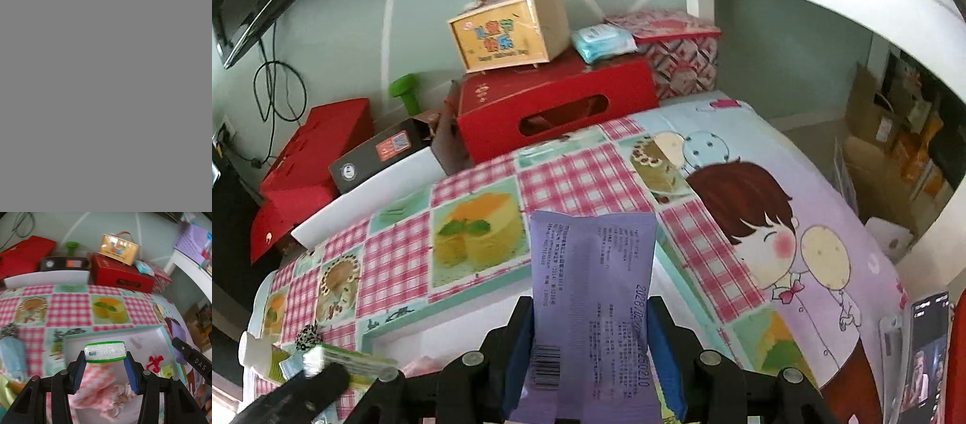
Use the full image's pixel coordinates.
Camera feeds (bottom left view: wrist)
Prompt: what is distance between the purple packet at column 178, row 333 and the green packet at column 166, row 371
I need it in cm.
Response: They're about 11.4 cm apart.

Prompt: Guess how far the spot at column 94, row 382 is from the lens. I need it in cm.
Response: 12.9 cm or so.

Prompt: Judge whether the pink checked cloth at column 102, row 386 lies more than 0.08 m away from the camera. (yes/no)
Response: Yes

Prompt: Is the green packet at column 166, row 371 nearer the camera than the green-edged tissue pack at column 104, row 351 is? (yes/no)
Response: No

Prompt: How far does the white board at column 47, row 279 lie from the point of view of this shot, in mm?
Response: About 327 mm from the camera.

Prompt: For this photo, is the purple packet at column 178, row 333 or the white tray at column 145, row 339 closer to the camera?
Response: The purple packet is nearer.

